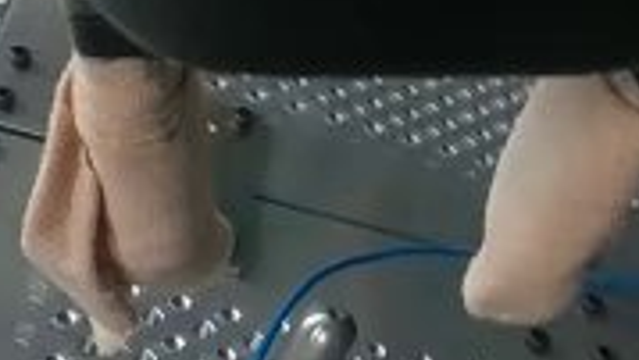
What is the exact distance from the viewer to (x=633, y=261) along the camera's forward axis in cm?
52.3

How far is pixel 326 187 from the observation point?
489 mm

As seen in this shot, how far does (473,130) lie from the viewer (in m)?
0.558

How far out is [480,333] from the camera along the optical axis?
455 millimetres

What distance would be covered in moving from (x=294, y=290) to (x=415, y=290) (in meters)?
0.056

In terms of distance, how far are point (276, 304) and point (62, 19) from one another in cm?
18.2

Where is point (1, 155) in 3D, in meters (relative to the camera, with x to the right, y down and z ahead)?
(-0.129, -0.010, 0.437)

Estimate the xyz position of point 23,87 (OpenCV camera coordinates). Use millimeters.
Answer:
(-129, -40, 468)

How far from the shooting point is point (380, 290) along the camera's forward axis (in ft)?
1.488

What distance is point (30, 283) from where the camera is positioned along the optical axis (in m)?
0.396

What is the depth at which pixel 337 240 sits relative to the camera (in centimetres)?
46.6

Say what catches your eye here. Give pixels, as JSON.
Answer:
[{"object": "cable", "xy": [365, 258]}]

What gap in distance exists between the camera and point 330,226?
471mm
